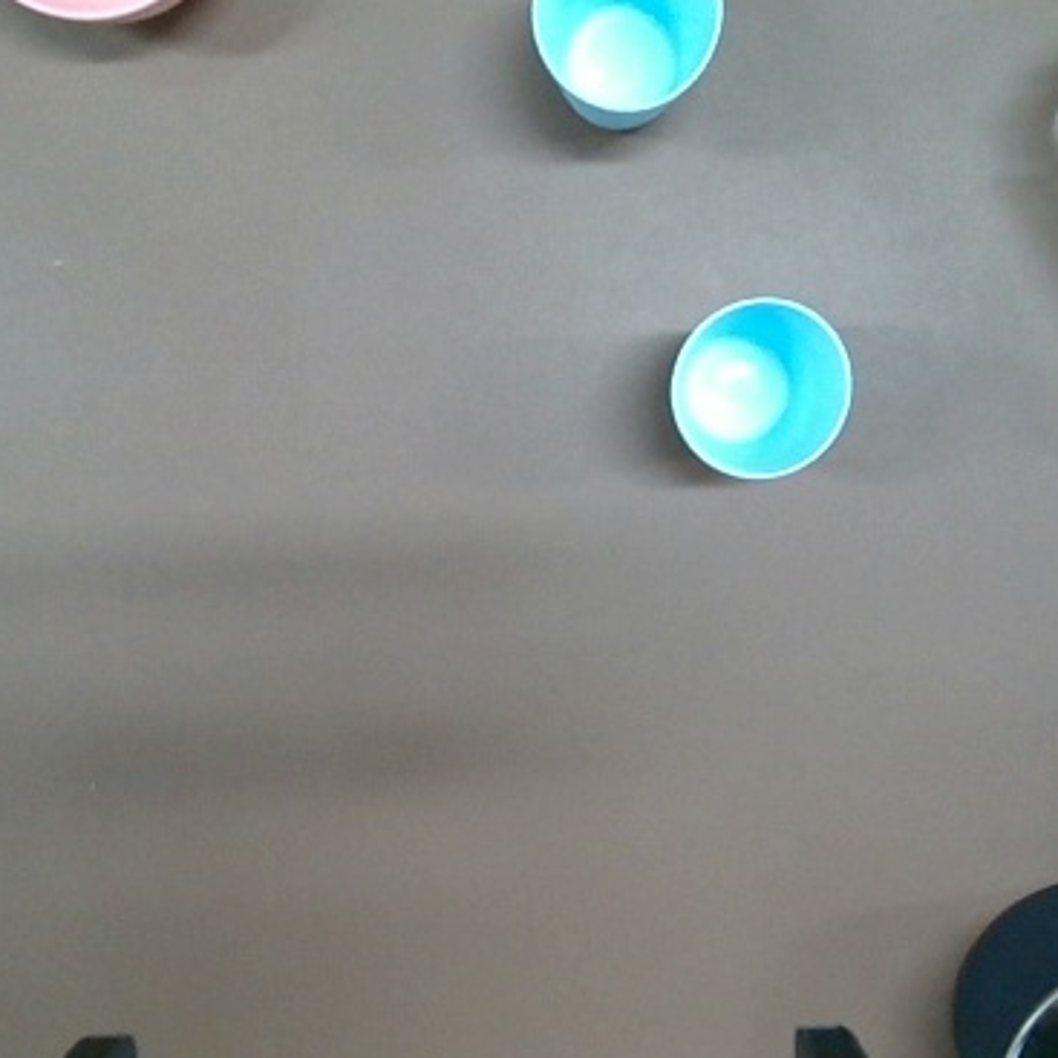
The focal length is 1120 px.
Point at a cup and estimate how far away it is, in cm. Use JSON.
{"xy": [759, 390], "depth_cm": 55.0}
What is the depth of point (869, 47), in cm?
52.0
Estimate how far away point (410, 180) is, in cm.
54.0
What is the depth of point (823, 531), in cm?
56.9
